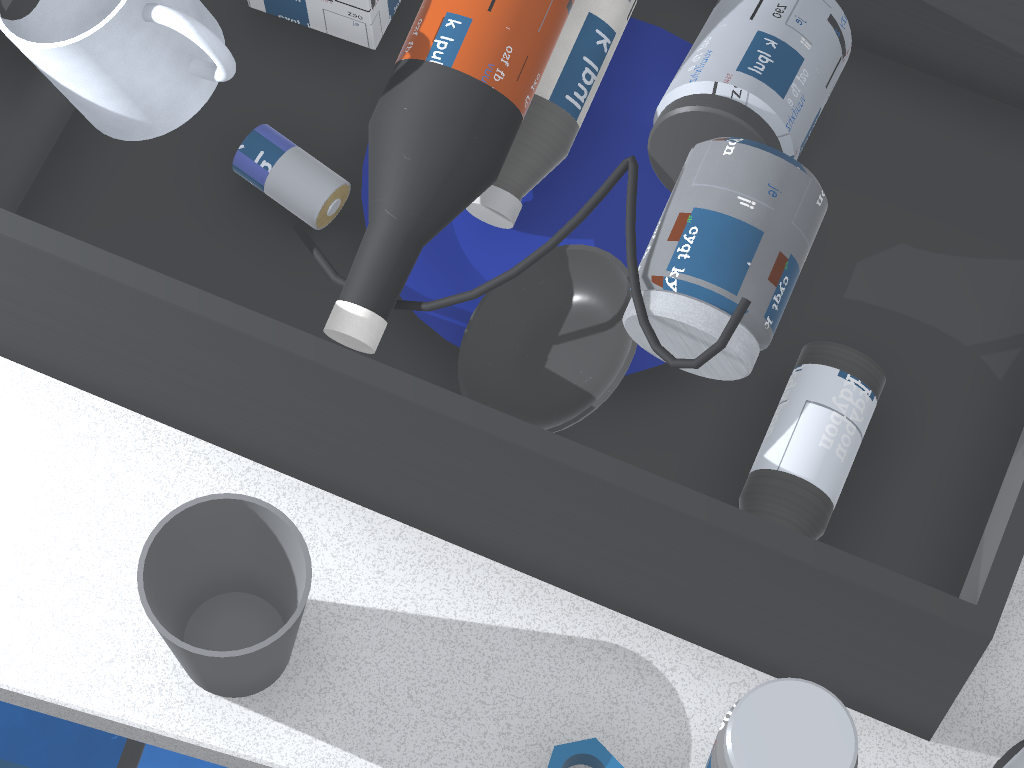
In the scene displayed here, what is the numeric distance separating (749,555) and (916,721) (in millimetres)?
170

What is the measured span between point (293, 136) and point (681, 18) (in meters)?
0.244

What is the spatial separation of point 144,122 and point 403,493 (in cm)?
24.3

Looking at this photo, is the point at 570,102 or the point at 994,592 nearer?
the point at 994,592

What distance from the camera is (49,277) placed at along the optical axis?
1.411 meters

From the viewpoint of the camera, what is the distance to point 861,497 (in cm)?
152.7

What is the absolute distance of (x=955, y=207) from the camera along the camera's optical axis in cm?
160.4

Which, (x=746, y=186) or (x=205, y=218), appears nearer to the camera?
(x=746, y=186)

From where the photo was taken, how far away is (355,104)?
1616 mm

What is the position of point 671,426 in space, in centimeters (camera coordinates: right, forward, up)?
(8.9, 154.0, -2.4)

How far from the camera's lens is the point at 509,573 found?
150.3cm

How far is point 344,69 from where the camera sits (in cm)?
162.5

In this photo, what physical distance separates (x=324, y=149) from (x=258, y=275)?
0.090 metres

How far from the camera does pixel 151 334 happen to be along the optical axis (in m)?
1.422

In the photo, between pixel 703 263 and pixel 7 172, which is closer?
pixel 703 263

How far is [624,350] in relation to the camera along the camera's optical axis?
1481 millimetres

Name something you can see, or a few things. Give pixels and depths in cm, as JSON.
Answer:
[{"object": "mug", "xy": [127, 60], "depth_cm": 143.3}, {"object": "cup", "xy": [226, 590], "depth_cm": 148.5}]

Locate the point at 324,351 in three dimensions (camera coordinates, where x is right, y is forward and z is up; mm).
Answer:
(-93, 1366, 16)
